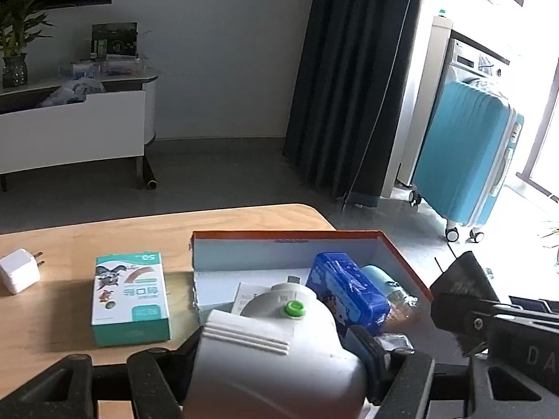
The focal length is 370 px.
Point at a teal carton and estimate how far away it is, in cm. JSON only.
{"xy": [131, 301], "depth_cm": 29.4}
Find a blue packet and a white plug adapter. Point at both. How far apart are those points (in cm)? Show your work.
Blue packet: pixel (349, 291), depth ≈ 30.8 cm
White plug adapter: pixel (18, 270), depth ≈ 30.0 cm
Offset across the image ≈ 32.8 cm
Depth offset = 30.8 − 30.0 = 0.8 cm
Distance = √(offset across the image² + depth offset²) = √(32.8² + 0.8²) = 32.8 cm
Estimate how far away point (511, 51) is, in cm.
198.3
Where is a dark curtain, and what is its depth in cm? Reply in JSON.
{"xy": [356, 56], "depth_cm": 117.6}
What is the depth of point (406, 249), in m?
1.250
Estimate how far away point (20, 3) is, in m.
0.741
